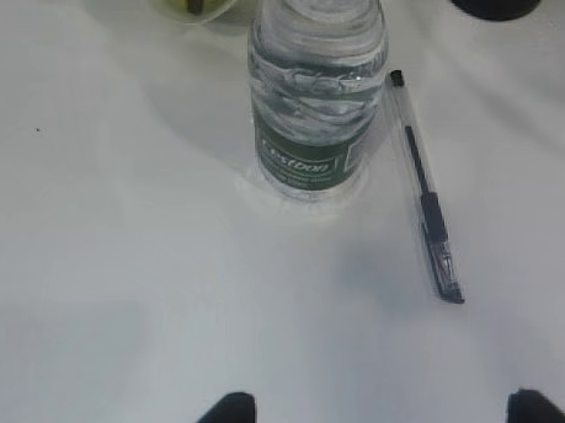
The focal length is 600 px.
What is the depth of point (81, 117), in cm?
34.6
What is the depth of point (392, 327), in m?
0.339
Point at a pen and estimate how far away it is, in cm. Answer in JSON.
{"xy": [433, 224], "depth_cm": 35.3}
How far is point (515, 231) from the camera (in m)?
0.365
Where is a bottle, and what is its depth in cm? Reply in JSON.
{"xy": [318, 52], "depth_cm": 23.3}
